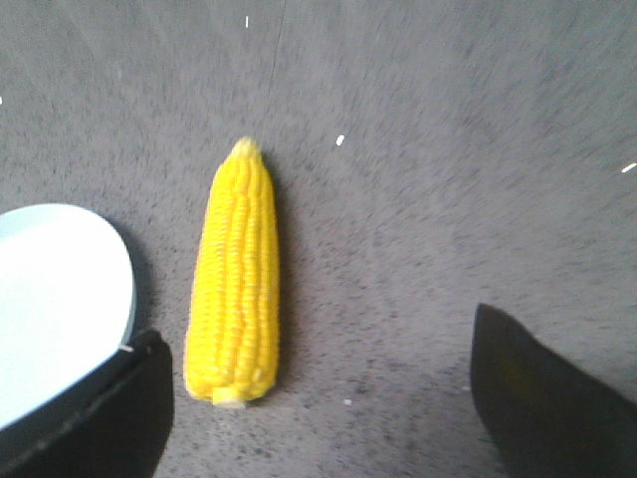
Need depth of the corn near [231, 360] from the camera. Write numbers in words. ten inches
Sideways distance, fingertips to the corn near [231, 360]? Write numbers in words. two inches to the left
